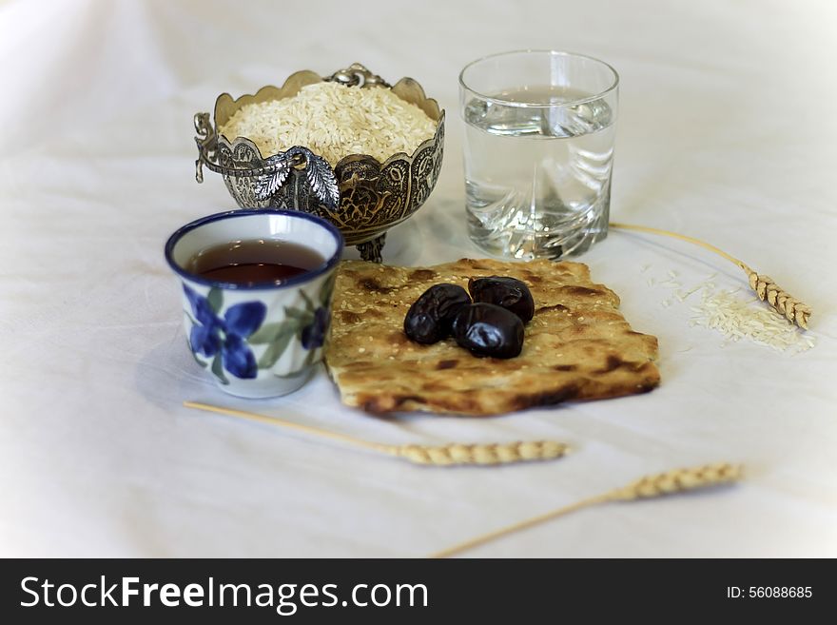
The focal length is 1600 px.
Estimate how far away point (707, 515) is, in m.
0.652
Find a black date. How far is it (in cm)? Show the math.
Pixel: (489, 330)
Endpoints: (454, 321), (522, 341)
Apparent size = √((522 - 454)² + (341 - 321)²) = 71 px
Physical size ≈ 3.2 cm
Distance from the camera = focal length × physical size / apparent size = 1600 × 3.2 / 71 = 72.1 cm
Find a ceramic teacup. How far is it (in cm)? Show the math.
Pixel: (257, 312)
Endpoints: (253, 211), (261, 396)
Apparent size = √((261 - 253)² + (396 - 211)²) = 185 px
Physical size ≈ 8.1 cm
Distance from the camera = focal length × physical size / apparent size = 1600 × 8.1 / 185 = 70.1 cm
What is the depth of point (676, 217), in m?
0.891
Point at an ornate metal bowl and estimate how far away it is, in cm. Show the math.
Pixel: (313, 177)
Endpoints: (199, 148), (435, 183)
Apparent size = √((435 - 199)² + (183 - 148)²) = 239 px
Physical size ≈ 11.6 cm
Distance from the camera = focal length × physical size / apparent size = 1600 × 11.6 / 239 = 77.7 cm
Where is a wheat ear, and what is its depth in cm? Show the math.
Pixel: (415, 450)
Endpoints: (184, 404), (560, 456)
Apparent size = √((560 - 184)² + (456 - 404)²) = 380 px
Physical size ≈ 16.0 cm
Distance from the camera = focal length × physical size / apparent size = 1600 × 16.0 / 380 = 67.4 cm
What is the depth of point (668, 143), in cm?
98.4
